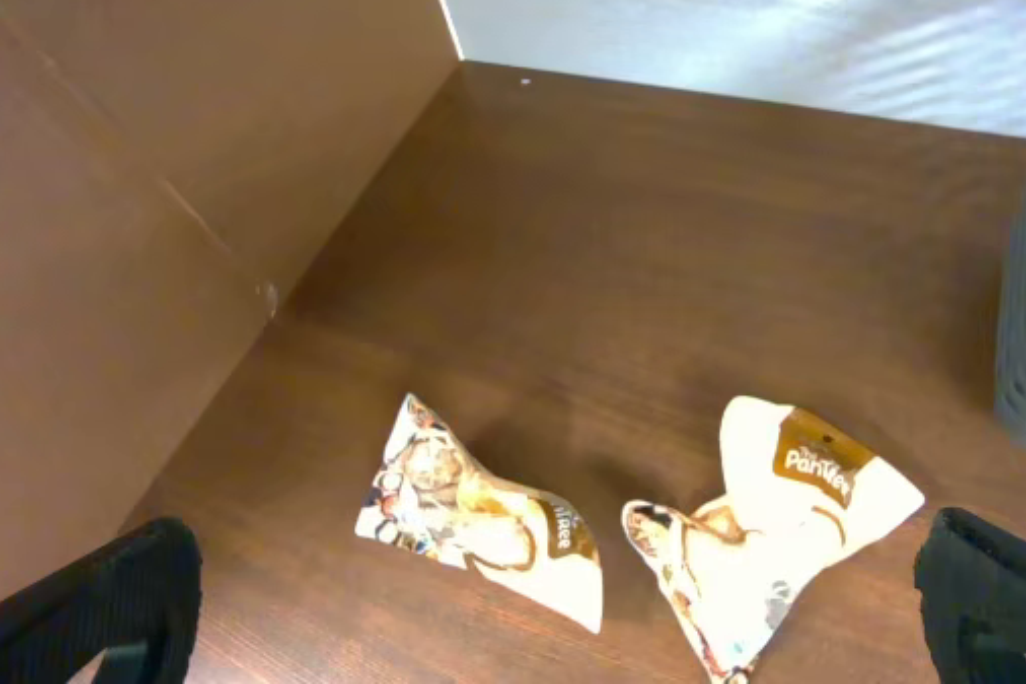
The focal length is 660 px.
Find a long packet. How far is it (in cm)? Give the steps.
Location: (495, 528)
Opposite edges: (382, 463), (597, 553)
Span in the image = √((597 − 382)² + (553 − 463)²) = 233 px
True span ≈ 18.3 cm
Distance from the camera = focal length × true span ÷ span in the image = 660 × 18.3 ÷ 233 = 51.8 cm
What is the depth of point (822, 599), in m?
0.467
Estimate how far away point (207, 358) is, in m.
0.628
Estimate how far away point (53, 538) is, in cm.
53.3
